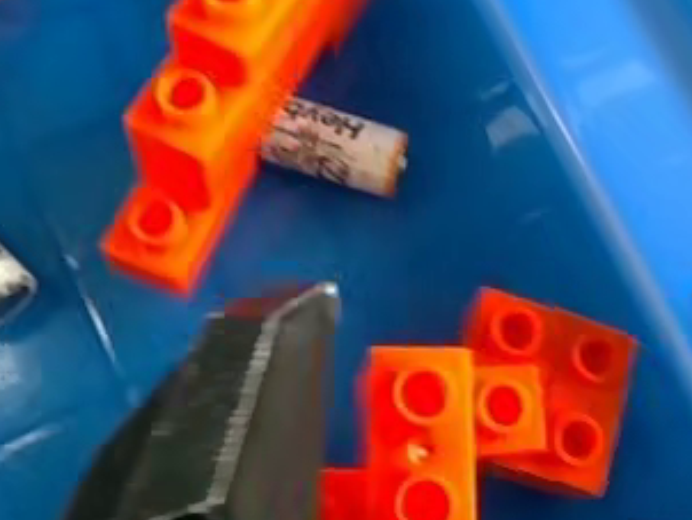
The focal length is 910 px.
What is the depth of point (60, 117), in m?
0.18
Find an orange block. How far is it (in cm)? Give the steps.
Position in the image: (244, 44)
Endpoints: (170, 42), (280, 108)
Size in the image = √((280 - 170)² + (108 - 42)²) = 128 px
True size ≈ 2.3 cm
Distance from the camera = focal length × true size / size in the image = 910 × 2.3 / 128 = 16.4 cm
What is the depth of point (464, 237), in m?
0.18
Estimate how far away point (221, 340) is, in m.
0.08
